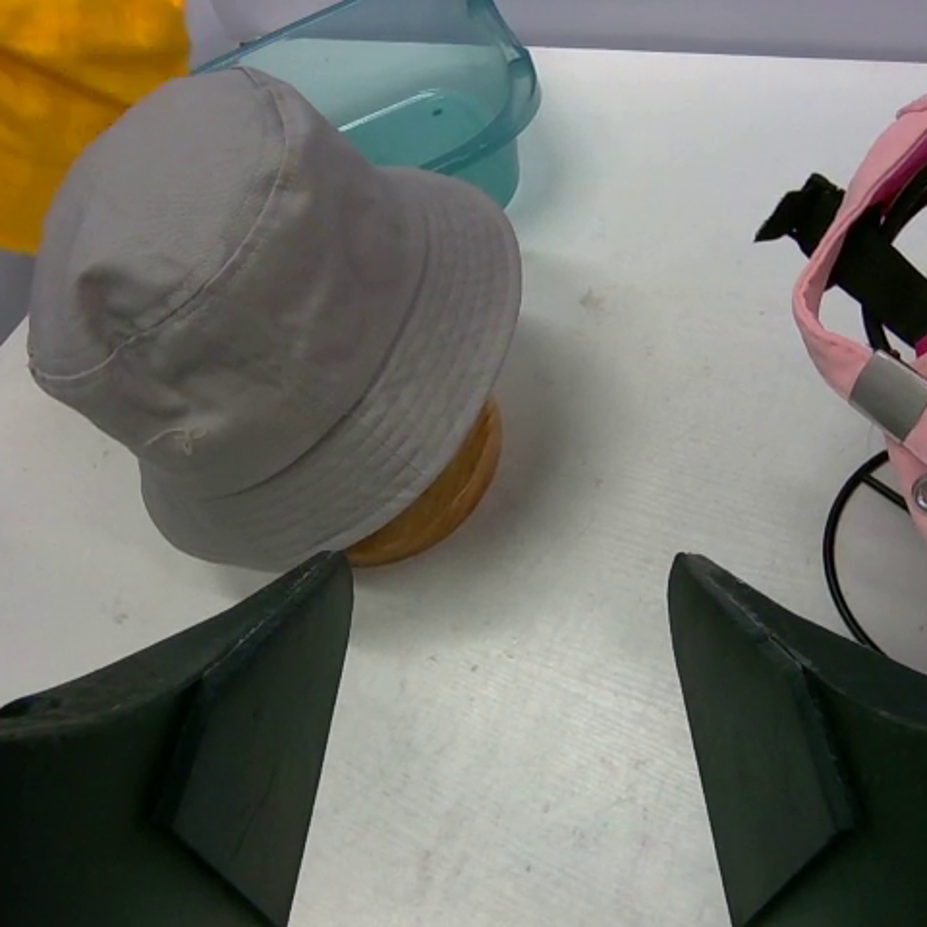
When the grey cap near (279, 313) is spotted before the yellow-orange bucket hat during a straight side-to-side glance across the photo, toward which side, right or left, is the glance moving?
Left.
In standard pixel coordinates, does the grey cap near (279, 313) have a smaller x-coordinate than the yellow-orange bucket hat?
No.
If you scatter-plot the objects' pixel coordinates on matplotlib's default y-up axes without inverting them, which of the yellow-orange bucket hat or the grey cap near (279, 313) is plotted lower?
The yellow-orange bucket hat.
